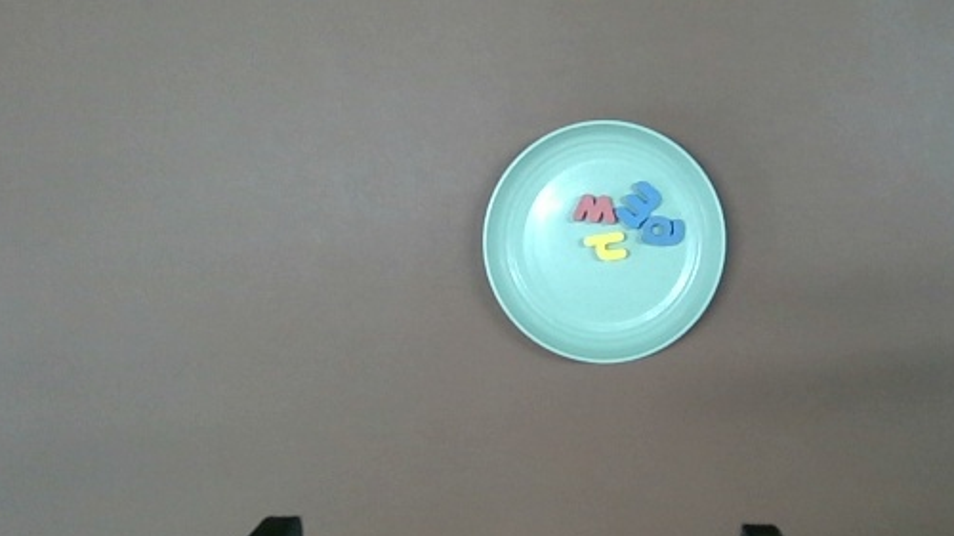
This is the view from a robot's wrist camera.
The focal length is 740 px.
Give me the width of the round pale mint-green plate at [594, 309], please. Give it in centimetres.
Approx. 19.9 centimetres

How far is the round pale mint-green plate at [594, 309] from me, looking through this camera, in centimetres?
Approx. 63.2 centimetres

